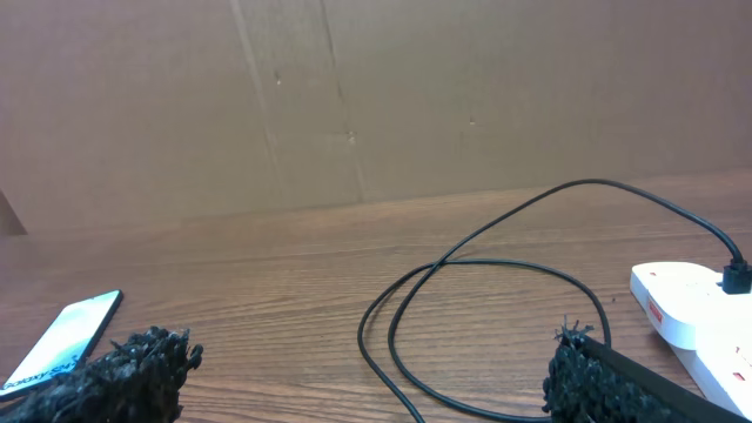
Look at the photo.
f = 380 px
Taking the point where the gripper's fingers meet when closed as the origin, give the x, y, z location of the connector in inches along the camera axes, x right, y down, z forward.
9.5, 0.2, 6.1

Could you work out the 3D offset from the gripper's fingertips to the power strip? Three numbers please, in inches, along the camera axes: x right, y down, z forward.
8.8, 1.5, 6.3

